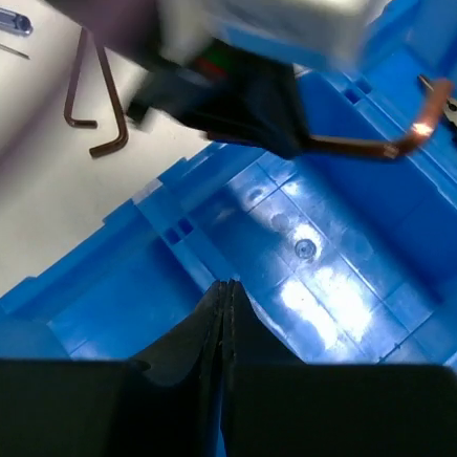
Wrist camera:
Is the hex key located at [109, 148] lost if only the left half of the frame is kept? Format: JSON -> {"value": "no"}
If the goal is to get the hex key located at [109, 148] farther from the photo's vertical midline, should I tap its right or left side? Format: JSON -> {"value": "right"}
